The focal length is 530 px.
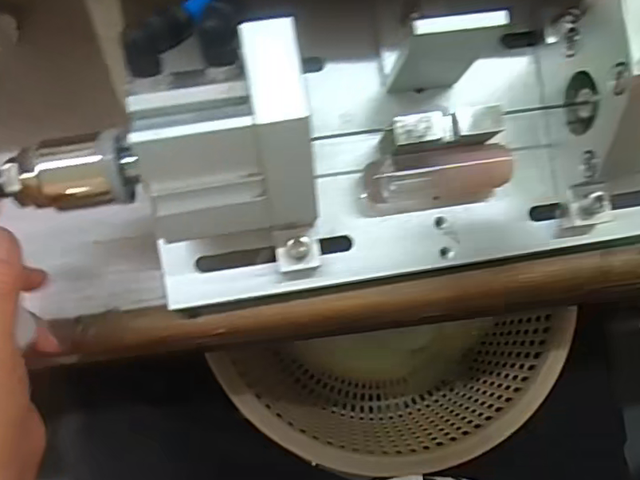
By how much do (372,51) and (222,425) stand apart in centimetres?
29.0

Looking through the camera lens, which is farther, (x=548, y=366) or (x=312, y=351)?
(x=312, y=351)

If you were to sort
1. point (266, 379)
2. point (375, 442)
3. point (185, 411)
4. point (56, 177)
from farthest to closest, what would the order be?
1. point (266, 379)
2. point (375, 442)
3. point (185, 411)
4. point (56, 177)

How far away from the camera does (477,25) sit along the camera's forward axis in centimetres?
21.6

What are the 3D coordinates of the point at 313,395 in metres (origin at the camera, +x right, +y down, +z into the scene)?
(-0.006, 0.156, 0.521)

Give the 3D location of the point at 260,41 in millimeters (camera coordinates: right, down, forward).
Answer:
(-21, -71, 198)

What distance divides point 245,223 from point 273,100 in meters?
0.055

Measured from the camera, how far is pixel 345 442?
0.427 m

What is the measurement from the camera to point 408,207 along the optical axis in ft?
0.883

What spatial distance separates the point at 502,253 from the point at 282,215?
0.121 m

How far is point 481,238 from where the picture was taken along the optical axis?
270mm

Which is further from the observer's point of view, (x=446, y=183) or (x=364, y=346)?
(x=364, y=346)

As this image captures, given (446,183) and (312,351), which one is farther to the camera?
(312,351)

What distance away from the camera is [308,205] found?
0.732 feet

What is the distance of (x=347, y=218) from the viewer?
0.263 meters

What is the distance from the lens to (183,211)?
8.67 inches

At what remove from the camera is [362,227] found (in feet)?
0.865

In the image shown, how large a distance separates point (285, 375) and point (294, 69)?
14.99 inches

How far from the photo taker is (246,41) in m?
0.197

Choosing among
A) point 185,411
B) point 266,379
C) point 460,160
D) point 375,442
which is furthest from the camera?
point 266,379

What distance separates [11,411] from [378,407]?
0.393m

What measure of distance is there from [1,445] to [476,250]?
219mm

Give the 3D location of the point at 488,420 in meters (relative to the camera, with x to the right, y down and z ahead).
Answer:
(0.137, 0.147, 0.418)
